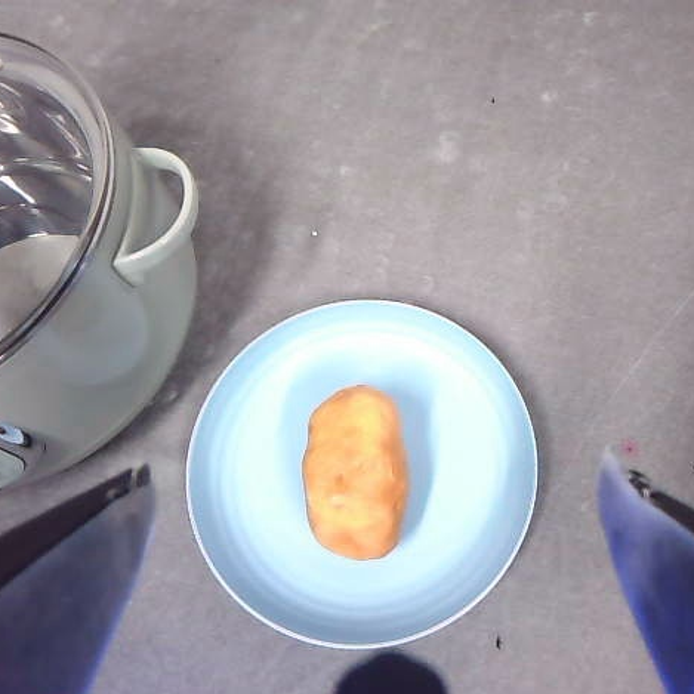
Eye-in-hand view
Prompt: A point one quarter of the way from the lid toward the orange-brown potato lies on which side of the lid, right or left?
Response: right

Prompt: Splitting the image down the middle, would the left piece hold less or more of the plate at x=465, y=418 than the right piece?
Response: less

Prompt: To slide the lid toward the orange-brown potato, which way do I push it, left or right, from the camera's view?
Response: right

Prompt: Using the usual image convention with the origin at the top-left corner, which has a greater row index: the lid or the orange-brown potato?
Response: the orange-brown potato

